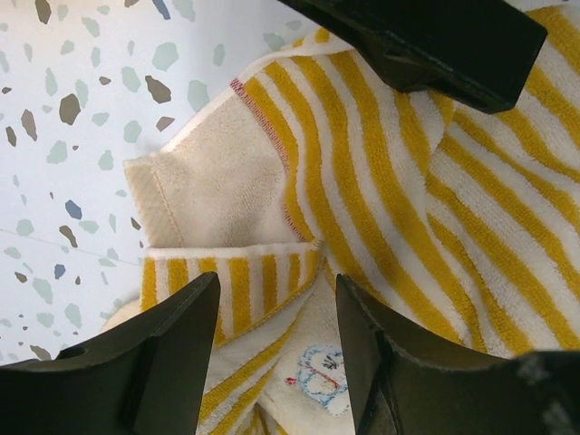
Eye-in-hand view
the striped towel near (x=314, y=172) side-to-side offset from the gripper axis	right: 17 mm
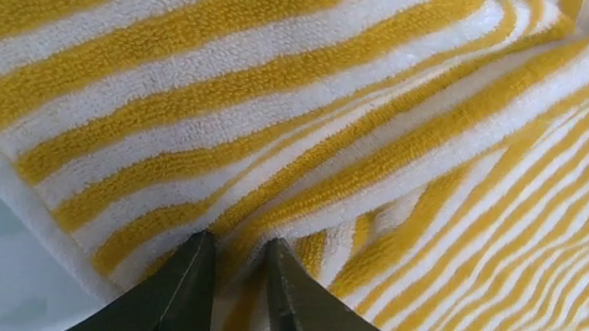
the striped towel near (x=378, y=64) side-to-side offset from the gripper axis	right: 40 mm
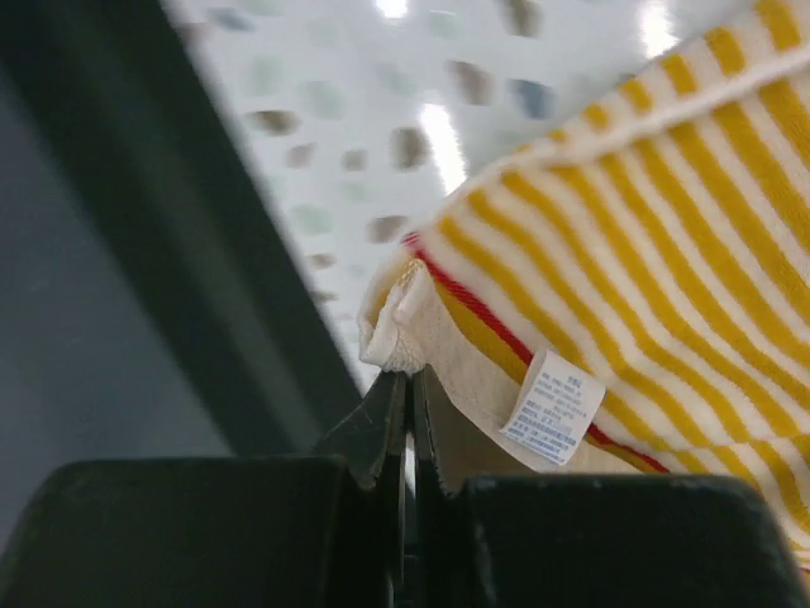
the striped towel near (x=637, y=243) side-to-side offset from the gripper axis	right: 97 mm
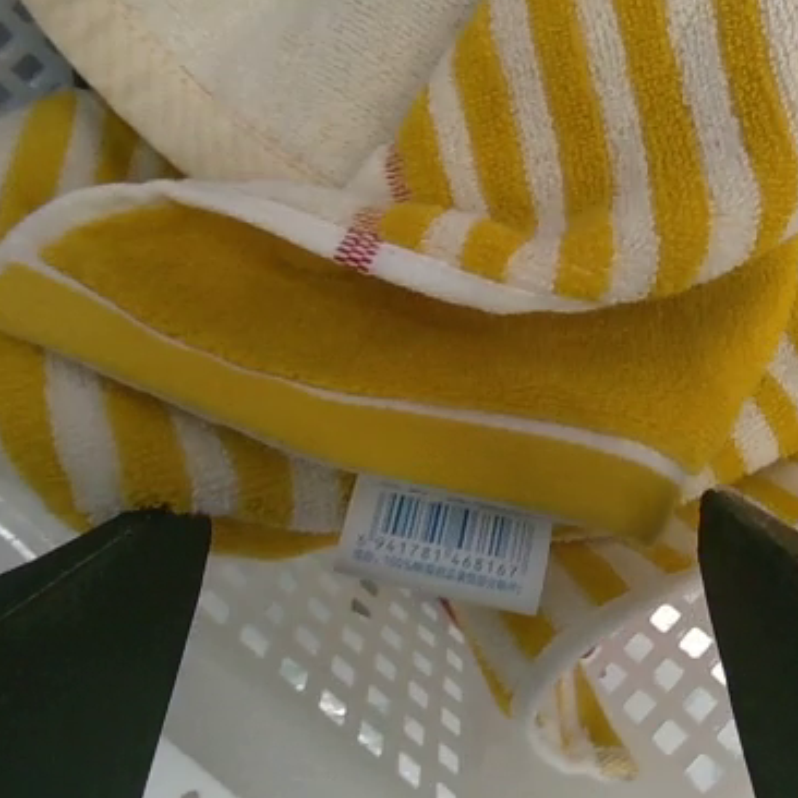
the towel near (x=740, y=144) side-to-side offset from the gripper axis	right: 50 mm
